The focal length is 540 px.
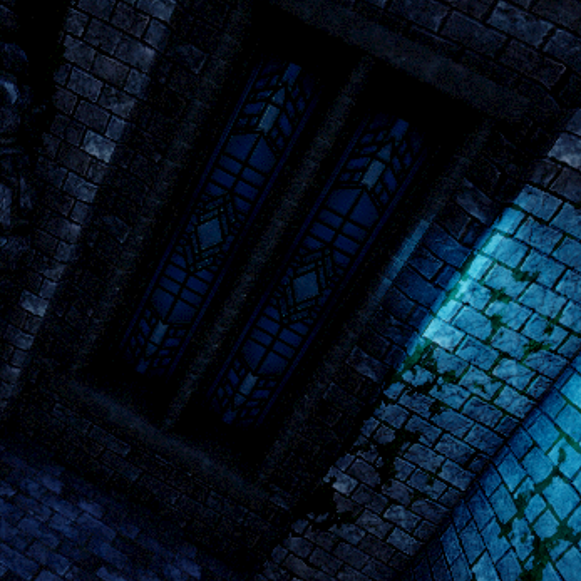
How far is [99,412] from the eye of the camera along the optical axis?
15.6ft

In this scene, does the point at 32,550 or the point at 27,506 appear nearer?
the point at 32,550

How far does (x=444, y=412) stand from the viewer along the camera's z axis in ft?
14.5

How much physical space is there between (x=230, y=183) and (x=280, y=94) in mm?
837

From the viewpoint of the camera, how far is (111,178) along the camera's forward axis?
4.45 meters

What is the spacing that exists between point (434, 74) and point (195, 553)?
4.51m

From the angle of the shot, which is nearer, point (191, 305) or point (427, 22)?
point (427, 22)

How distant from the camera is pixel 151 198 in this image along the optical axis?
4379mm

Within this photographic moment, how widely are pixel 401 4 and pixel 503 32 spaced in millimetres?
737

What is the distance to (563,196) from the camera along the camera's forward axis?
13.4 ft

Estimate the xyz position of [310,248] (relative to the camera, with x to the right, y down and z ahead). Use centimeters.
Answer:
(14, -36, 488)

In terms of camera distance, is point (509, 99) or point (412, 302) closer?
point (509, 99)

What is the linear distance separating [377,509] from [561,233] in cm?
255

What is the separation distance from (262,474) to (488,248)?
2640 mm

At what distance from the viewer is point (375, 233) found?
15.8 feet

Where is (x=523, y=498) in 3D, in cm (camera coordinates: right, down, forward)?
(160, 149, 405)

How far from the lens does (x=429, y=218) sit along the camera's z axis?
4.31 metres

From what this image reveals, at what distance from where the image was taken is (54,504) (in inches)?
174

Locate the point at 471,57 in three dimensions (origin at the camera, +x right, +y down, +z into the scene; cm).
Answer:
(124, -165, 422)

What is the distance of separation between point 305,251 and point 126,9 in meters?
2.40

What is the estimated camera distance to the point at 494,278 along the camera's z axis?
4.21 m
